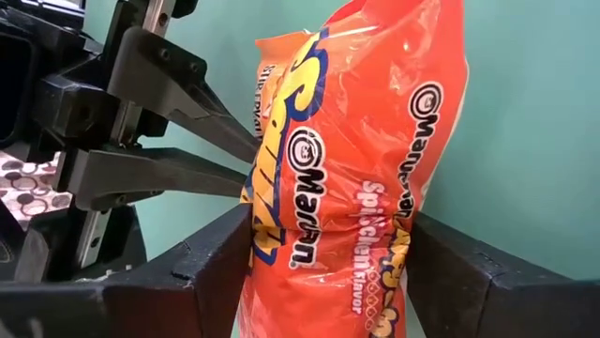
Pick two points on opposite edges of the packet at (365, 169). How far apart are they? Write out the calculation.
True span ≈ 4.9 cm
Endpoints: (255, 158), (431, 177)
Apparent span = √((431 - 255)² + (177 - 158)²) = 177 px
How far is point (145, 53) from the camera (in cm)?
13.5
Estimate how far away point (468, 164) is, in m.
0.097
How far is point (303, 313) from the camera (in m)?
0.082
